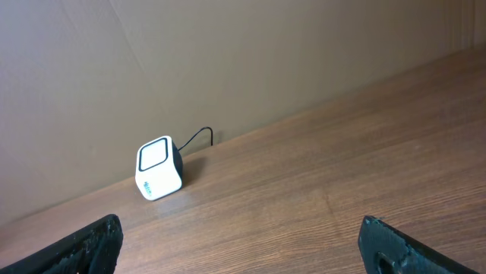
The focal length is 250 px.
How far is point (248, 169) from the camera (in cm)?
48.6
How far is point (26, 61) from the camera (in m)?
0.578
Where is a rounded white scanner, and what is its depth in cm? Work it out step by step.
Location: (159, 159)
Edge pixels: (135, 178), (181, 158)
Size in pixels = √((181 − 135)² + (178 − 158)²) = 50 px
True size ≈ 10.2 cm
Distance from the camera = focal length × true size ÷ size in pixels = 250 × 10.2 ÷ 50 = 51.0 cm
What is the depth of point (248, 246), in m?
0.324
